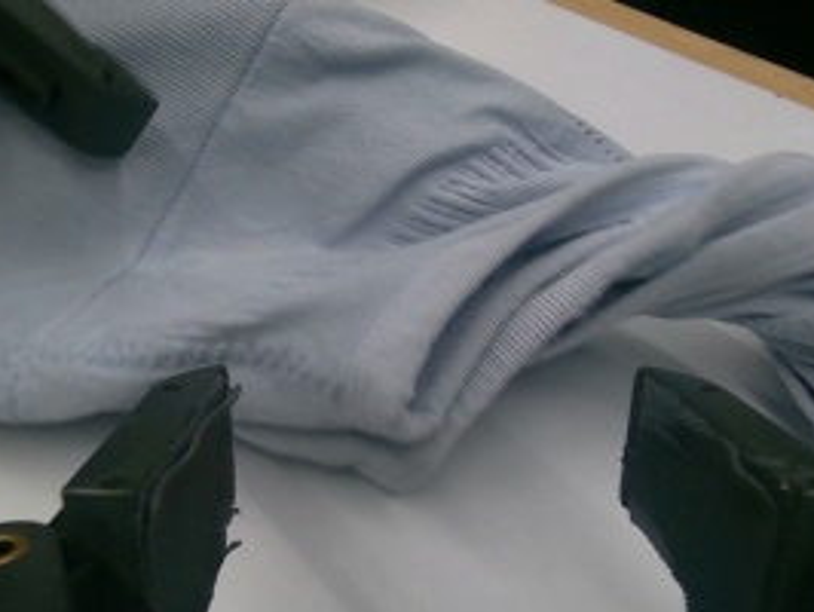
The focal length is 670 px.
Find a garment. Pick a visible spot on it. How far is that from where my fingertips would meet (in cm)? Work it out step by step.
Where the fingertips would meet: at (424, 406), depth ≈ 11.2 cm
Garment: at (365, 231), depth ≈ 17.7 cm
Forward = object depth − fingertip depth = 17.7 − 11.2 = 6.5 cm
Right of the fingertips ≈ -1.1 cm
Down from the fingertips ≈ -4.3 cm
Straight-line distance = √(forward² + right² + down²) = √(6.5² + (-1.1)² + (-4.3)²) = 7.9 cm
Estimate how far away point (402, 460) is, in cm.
15.9
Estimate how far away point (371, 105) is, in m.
0.176
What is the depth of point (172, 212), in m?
0.185
